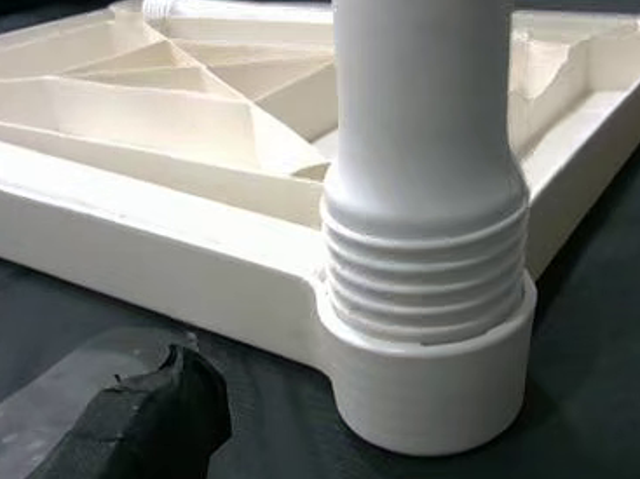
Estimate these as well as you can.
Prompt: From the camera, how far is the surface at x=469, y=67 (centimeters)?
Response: 14.1

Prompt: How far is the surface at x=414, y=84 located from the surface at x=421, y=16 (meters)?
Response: 0.013

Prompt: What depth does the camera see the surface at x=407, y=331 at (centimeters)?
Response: 15.8

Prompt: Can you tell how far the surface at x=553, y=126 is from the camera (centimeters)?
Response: 37.1

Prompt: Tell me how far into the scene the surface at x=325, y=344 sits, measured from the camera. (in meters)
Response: 0.183

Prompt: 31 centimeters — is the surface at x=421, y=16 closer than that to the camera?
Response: Yes

